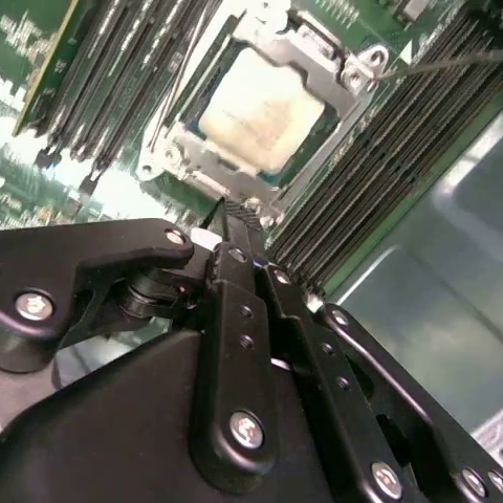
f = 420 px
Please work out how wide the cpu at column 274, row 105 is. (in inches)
1.7 inches.
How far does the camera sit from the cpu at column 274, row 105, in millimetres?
176 millimetres.
